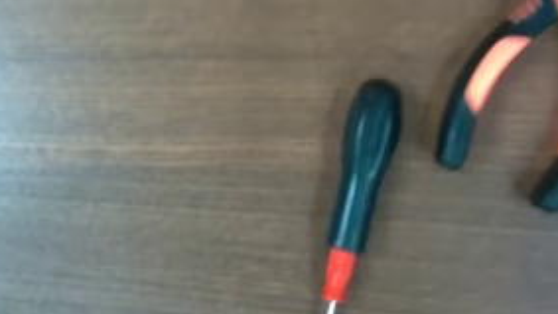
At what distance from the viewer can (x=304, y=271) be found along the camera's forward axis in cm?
30.5

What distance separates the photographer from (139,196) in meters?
0.31

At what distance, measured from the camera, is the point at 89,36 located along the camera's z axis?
0.31 metres

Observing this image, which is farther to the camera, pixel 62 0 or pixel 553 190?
pixel 62 0

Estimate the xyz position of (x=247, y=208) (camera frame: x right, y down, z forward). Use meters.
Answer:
(-0.016, 0.024, 0.306)

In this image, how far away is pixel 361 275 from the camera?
0.30 meters

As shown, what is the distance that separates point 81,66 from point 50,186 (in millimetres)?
63

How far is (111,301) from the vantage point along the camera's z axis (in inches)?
12.17

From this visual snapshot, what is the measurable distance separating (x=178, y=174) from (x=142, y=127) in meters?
0.03

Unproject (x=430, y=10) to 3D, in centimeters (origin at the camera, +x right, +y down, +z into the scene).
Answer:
(6.8, -6.7, 30.2)

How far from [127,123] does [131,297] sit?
8.5 centimetres

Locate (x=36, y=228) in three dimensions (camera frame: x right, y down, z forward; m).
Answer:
(-0.122, 0.036, 0.310)

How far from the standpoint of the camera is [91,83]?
12.15 inches

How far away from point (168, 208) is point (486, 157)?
14.6 cm

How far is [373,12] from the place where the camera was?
0.30 m

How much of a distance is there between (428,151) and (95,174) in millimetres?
157

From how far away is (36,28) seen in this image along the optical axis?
1.016ft

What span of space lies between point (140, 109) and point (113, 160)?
29 mm

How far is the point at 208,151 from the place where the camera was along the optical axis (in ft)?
1.00
